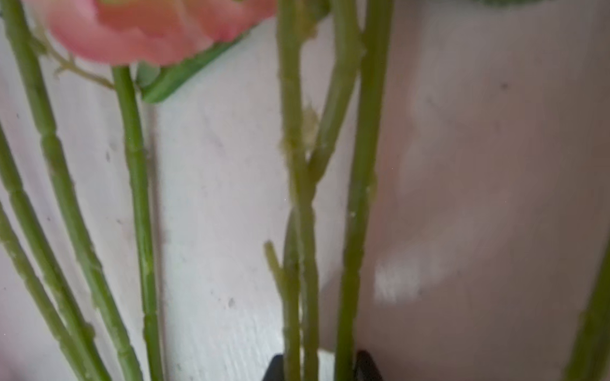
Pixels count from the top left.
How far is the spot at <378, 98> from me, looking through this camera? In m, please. about 0.075 meters
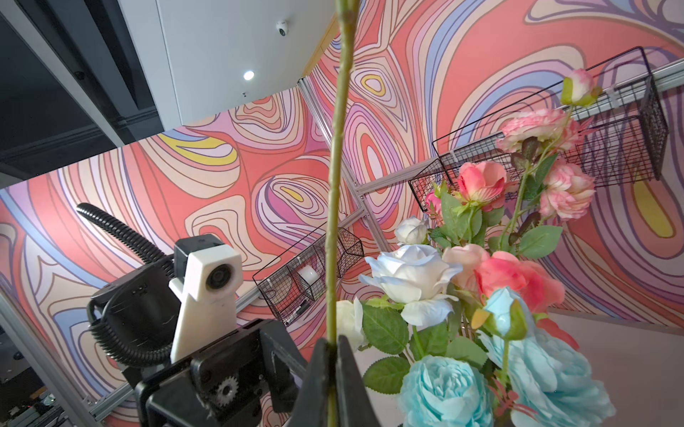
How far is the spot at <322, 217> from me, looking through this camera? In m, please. about 0.978 meters
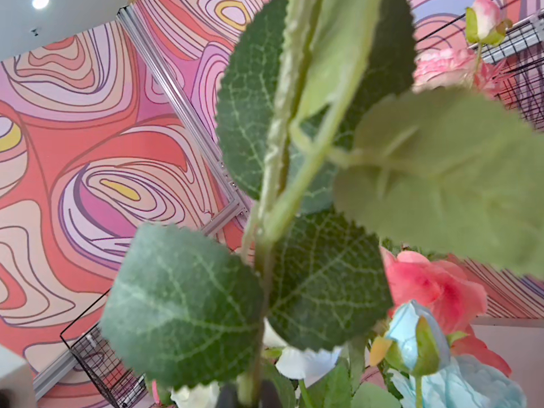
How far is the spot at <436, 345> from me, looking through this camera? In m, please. about 0.190 meters
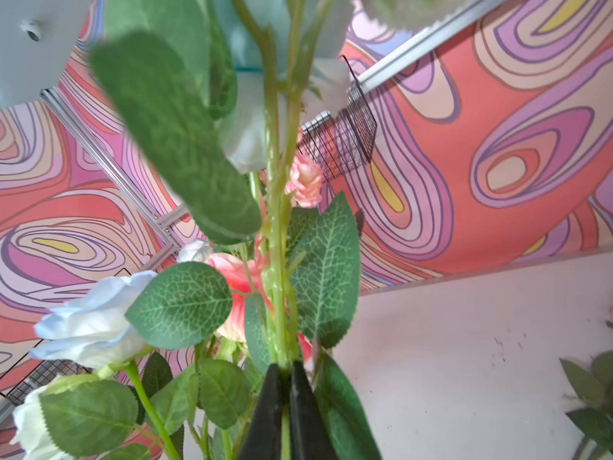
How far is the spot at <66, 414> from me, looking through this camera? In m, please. about 0.151 meters
